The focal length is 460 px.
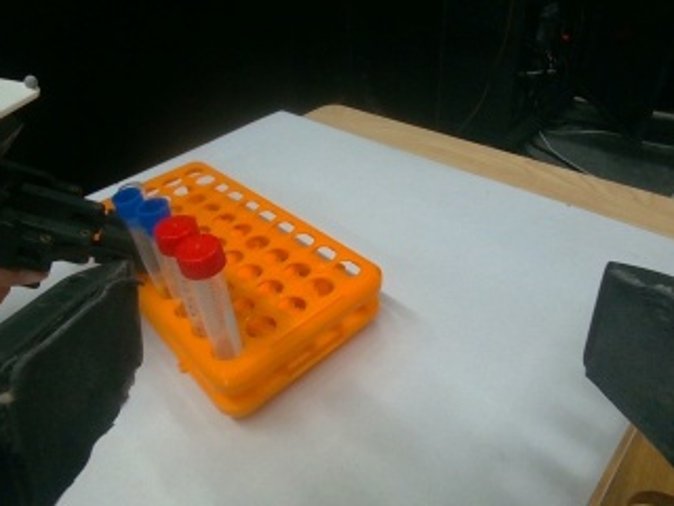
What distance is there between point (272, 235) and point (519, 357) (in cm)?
18.1

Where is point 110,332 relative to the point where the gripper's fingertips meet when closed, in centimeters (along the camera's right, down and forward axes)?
(-4.1, 0.7, -3.8)

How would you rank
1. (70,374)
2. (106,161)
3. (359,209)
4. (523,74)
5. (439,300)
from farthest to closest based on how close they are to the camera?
(523,74) → (106,161) → (359,209) → (439,300) → (70,374)

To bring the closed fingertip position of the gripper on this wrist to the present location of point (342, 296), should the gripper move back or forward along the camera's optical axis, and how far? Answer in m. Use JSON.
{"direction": "forward", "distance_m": 0.161}

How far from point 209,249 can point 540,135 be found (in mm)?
1918

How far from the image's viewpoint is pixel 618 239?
37.1cm

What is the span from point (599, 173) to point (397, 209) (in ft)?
4.816

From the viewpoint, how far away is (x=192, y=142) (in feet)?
3.980

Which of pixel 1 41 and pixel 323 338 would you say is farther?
pixel 1 41

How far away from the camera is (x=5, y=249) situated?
0.756ft

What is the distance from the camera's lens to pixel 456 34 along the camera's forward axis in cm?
140.6

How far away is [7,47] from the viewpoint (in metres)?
0.782

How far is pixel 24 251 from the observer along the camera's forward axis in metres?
0.237

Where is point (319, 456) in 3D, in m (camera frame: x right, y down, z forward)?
(-0.010, 0.110, 0.247)

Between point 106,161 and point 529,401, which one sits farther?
point 106,161

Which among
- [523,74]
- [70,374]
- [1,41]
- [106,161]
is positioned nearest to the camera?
[70,374]

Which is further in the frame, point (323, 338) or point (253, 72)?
point (253, 72)

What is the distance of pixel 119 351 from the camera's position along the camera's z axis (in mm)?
77

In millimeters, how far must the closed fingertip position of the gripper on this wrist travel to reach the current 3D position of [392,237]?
286

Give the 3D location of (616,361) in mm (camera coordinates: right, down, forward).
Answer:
(48, 19, 81)

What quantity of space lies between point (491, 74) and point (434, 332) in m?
1.350

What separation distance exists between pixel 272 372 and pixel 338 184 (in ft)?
0.852

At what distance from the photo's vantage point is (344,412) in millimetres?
267

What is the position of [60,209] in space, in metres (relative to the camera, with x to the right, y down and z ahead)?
(-0.173, -0.027, 0.276)

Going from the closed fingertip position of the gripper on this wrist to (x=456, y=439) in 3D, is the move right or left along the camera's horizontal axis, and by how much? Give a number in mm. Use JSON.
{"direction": "right", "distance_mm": 61}

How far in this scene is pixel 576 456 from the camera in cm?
23.8

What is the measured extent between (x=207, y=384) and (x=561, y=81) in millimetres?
1992
